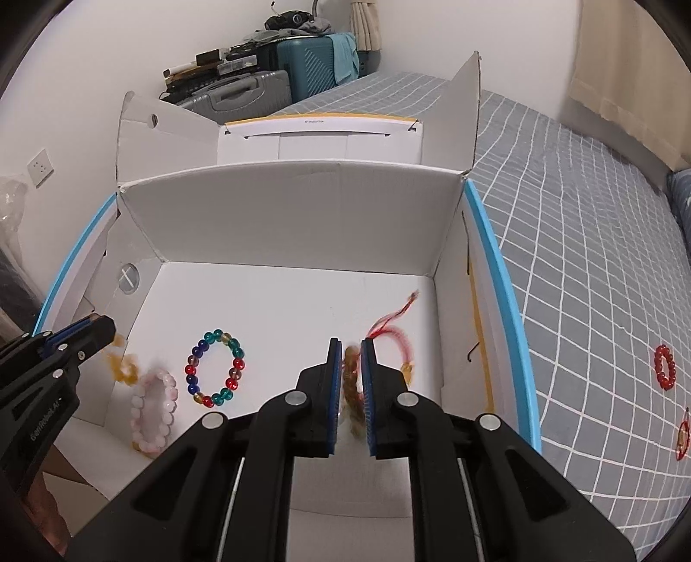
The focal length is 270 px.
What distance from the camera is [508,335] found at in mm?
104

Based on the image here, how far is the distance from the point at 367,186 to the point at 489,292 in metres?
0.115

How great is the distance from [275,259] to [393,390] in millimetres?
209

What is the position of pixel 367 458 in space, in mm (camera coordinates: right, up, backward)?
(11, -130, -164)

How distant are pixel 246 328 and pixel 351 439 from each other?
134 mm

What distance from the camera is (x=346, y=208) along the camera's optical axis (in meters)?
0.205

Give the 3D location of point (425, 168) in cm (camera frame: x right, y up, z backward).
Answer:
(5.2, 8.0, -17.2)

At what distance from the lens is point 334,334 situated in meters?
0.227

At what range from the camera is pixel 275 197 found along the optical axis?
0.201 m

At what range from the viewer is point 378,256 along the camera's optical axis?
0.246 meters

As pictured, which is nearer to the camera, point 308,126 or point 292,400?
point 292,400

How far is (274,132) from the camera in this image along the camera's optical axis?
0.372 metres

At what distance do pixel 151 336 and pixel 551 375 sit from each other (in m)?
0.406

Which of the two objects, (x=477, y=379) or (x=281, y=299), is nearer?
(x=477, y=379)

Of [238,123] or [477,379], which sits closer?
[477,379]

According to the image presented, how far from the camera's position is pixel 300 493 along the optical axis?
146 mm

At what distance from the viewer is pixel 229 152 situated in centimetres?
38.3

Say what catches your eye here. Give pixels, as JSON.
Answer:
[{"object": "grey checked bed", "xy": [582, 259]}]
